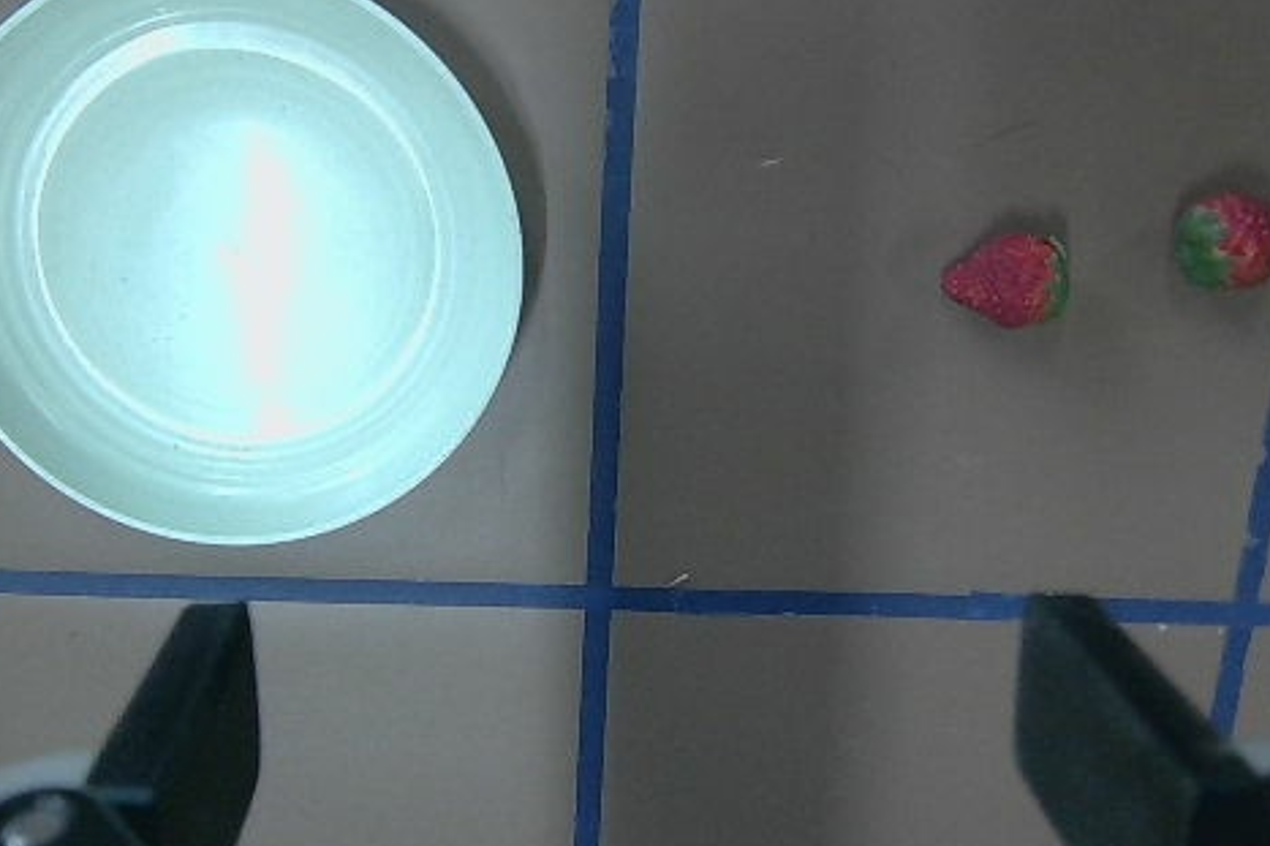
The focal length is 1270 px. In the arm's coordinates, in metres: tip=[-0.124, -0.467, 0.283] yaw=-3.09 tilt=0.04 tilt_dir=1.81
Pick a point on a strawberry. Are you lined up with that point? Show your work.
Strawberry: pixel (1015, 281)
Going straight down, the gripper lands at: (590, 232)
Error right in the image ~ 0.137 m
Error up in the image ~ -0.013 m
Image right, in the arm's axes = (cos(yaw), sin(yaw)) = (cos(-3.09), sin(-3.09)) = (-0.999, -0.052)
Image up, in the arm's axes = (-sin(yaw), cos(yaw)) = (0.052, -0.999)
Move = error right * image right + error up * image up = 0.137 * (-0.999, -0.052) + (-0.013) * (0.052, -0.999) = (-0.138, 0.006) m
Target = tip + move = (-0.124, -0.467) + (-0.138, 0.006) = (-0.262, -0.461) m
Length of the move = sqrt((-0.138)**2 + 0.006**2) = 0.138 m
Lined up (within 0.02 m)? 0.138 >= 0.02, so no
